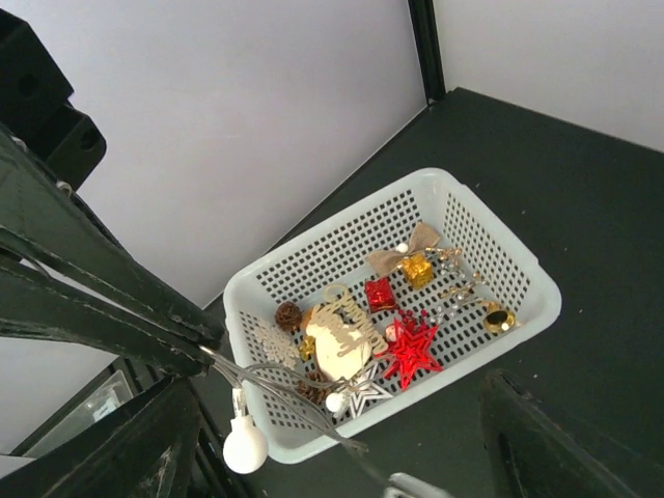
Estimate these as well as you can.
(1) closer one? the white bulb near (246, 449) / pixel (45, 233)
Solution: pixel (45, 233)
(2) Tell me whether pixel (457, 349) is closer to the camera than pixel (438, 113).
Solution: yep
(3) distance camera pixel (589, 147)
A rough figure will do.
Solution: 61 centimetres
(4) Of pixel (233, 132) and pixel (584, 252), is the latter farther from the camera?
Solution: nope
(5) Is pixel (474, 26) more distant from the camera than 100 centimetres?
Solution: nope
